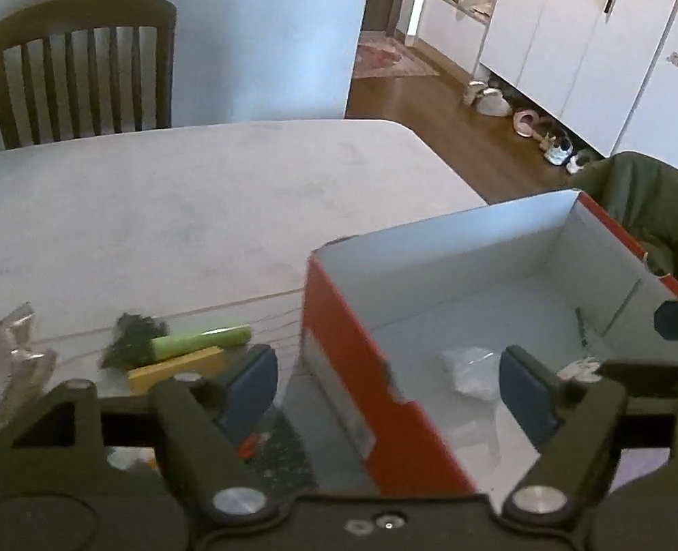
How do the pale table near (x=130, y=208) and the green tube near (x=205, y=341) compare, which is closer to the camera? green tube
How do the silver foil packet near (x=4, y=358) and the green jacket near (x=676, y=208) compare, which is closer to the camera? silver foil packet
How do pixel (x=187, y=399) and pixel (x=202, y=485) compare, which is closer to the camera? pixel (x=202, y=485)
